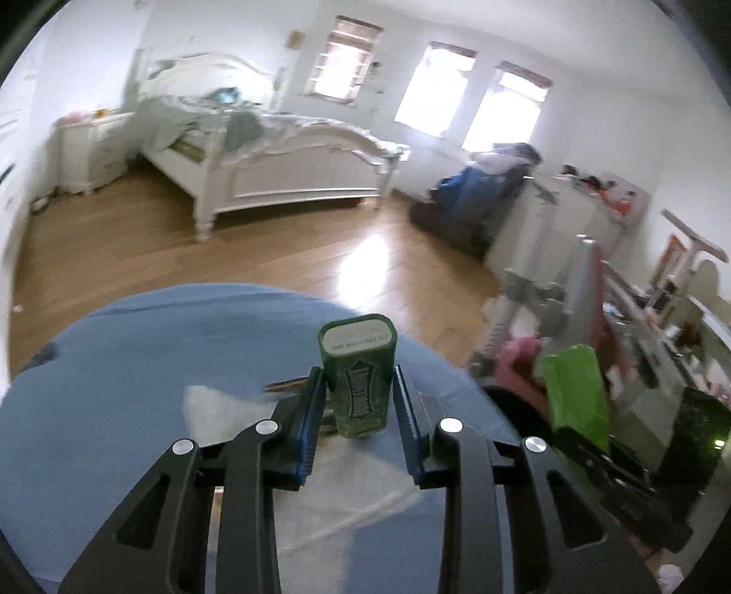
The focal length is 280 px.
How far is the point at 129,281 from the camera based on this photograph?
927 mm

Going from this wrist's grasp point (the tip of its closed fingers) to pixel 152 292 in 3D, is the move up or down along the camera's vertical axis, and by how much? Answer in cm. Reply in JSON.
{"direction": "up", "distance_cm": 4.9}

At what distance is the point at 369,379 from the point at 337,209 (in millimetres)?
2428

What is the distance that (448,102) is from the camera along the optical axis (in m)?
2.82

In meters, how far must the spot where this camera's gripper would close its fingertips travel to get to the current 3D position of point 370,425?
0.03

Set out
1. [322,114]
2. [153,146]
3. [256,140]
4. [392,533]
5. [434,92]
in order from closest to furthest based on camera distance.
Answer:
[392,533], [256,140], [153,146], [434,92], [322,114]

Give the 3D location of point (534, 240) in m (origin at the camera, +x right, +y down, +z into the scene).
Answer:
(0.482, -0.180, 0.654)

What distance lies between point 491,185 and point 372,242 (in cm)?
134.7

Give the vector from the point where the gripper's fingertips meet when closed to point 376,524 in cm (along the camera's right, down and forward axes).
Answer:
(1.3, 13.6, 4.0)

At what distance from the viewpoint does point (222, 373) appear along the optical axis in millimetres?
227

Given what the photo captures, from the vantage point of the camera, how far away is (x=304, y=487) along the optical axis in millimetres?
180

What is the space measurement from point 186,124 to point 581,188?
2861 mm

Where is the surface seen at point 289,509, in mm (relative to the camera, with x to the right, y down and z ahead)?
(-51, 149, 161)

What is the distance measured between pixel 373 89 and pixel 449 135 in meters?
1.32

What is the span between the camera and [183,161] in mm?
1263

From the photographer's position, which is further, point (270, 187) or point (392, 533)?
point (270, 187)

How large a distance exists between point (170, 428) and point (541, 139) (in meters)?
3.62

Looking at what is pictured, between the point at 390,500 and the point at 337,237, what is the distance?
182.6 centimetres

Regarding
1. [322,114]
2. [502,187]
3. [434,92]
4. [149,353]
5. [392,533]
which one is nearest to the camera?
[392,533]

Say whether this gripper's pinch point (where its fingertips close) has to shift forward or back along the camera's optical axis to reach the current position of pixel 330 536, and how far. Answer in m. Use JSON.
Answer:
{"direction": "forward", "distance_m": 0.023}

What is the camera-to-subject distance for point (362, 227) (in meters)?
2.21

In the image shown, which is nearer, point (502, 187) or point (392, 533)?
point (392, 533)

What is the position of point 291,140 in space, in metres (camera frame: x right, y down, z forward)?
(-0.387, -0.941, 1.375)

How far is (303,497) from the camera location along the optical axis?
0.17 meters

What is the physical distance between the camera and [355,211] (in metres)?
2.46

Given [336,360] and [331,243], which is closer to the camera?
[336,360]

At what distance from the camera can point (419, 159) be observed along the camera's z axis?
3.23 m
